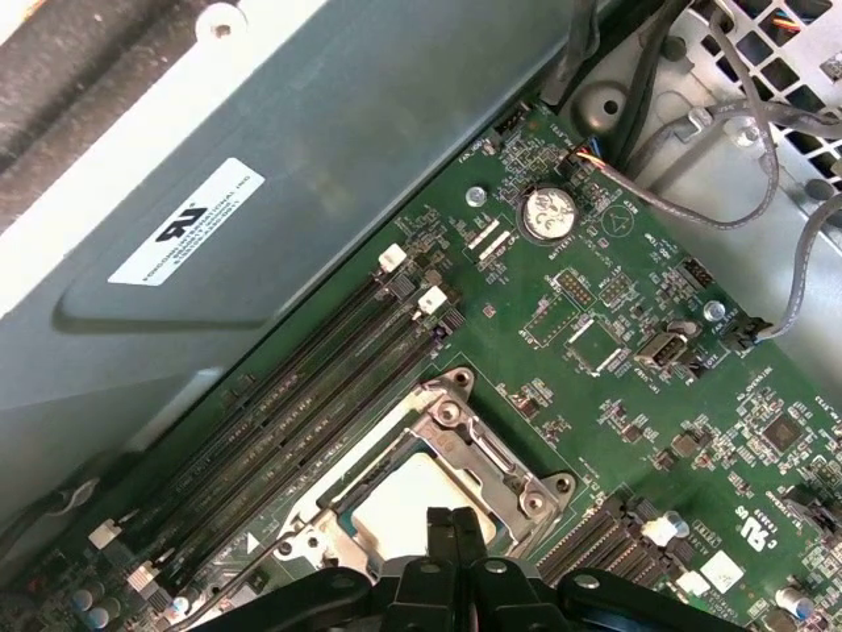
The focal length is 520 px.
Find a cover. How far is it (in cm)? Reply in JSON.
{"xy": [455, 421], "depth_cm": 19.2}
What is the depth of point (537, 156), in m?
0.200
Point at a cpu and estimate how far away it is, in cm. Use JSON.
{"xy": [401, 498], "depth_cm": 19.0}
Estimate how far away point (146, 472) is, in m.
0.201
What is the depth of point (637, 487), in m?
0.199
